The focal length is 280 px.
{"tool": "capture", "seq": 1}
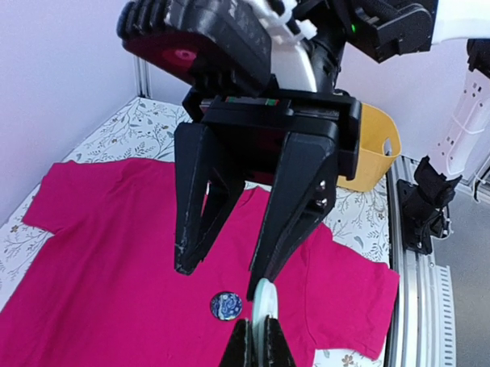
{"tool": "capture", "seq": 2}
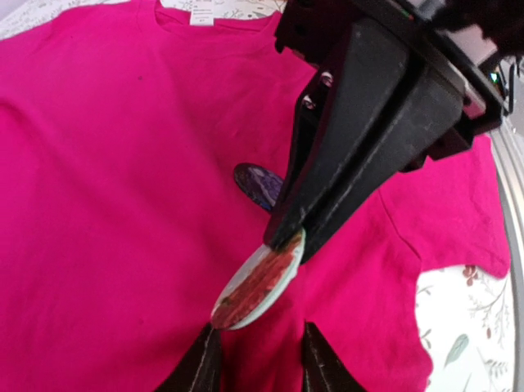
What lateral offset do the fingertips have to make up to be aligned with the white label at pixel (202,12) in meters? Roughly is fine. Left 0.07 metres
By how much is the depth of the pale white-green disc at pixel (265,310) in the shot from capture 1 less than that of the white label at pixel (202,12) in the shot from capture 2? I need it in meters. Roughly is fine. 0.18 metres
